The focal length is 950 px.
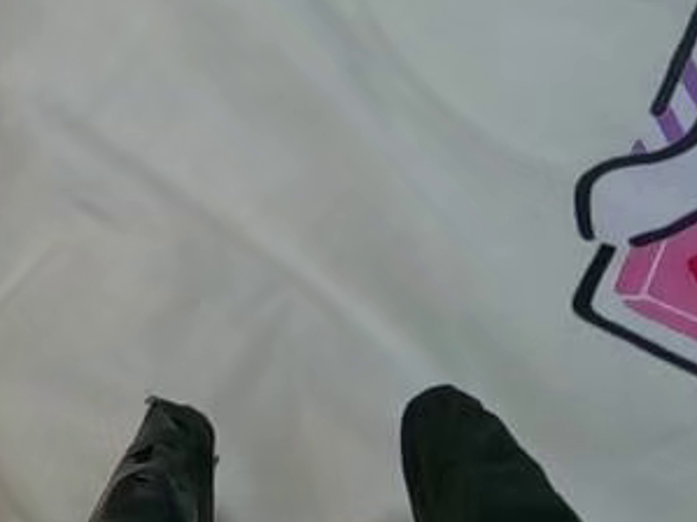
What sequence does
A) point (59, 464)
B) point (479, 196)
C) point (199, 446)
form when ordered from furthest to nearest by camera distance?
point (479, 196)
point (59, 464)
point (199, 446)

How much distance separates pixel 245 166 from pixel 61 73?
0.171 feet

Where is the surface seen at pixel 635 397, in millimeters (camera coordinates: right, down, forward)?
(51, 25, 178)

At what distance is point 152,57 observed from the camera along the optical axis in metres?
0.213

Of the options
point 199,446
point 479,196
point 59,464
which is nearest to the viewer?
point 199,446

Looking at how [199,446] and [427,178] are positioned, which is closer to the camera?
[199,446]

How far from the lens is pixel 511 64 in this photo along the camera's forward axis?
0.213 metres

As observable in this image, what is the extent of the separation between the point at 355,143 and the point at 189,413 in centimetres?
11.3

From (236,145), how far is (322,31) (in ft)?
0.122

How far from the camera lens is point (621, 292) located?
0.615 ft

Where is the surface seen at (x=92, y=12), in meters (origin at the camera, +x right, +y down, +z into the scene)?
(-0.060, -0.058, 0.221)

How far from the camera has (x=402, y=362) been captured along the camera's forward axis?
183mm

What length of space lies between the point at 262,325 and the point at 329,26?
3.01 inches

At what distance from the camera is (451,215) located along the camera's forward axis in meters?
0.197

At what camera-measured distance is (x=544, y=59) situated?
0.215 metres

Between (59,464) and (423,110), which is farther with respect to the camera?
(423,110)

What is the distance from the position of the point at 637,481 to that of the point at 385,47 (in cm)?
10.4

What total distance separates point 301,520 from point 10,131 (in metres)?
0.113

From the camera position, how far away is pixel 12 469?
0.170 metres

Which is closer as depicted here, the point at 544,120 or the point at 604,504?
the point at 604,504

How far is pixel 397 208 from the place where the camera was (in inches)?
7.90

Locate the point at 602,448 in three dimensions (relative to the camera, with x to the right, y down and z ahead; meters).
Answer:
(0.044, 0.033, 0.174)

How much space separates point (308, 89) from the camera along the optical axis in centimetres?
21.3
